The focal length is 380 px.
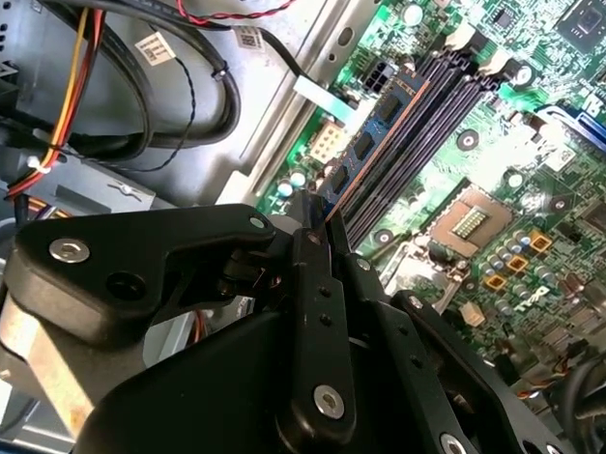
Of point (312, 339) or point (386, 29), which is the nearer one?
point (312, 339)

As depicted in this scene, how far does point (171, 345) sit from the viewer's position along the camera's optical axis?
216mm

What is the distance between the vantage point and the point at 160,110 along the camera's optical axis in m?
0.218

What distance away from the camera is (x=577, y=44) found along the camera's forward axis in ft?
0.606

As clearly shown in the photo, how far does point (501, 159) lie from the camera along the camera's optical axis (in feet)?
0.709

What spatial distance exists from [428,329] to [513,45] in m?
0.157

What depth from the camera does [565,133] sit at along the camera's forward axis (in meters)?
0.208

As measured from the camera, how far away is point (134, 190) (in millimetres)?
181

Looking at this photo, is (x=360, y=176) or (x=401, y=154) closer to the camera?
(x=360, y=176)

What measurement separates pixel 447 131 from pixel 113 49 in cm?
16.5

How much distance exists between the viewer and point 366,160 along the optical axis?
5.87 inches

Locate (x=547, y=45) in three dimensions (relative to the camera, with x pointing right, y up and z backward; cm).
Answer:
(11.9, 8.8, -18.5)

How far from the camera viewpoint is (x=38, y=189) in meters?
0.181

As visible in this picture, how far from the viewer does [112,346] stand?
0.214ft

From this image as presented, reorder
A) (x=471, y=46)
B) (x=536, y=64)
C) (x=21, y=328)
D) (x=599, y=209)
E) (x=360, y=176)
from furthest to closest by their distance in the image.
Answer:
(x=599, y=209), (x=536, y=64), (x=471, y=46), (x=360, y=176), (x=21, y=328)

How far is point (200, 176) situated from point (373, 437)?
0.658ft

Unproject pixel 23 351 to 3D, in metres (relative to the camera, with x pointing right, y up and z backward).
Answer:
(-0.050, -0.022, -0.067)

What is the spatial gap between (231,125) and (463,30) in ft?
0.407

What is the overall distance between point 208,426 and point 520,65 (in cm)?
21.2

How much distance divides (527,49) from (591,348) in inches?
8.15

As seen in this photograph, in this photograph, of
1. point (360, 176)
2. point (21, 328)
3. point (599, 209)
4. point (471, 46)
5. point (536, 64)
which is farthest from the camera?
point (599, 209)

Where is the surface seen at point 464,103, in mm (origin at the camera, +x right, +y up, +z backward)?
(82, 63, -194)

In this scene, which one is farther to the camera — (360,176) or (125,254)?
(360,176)
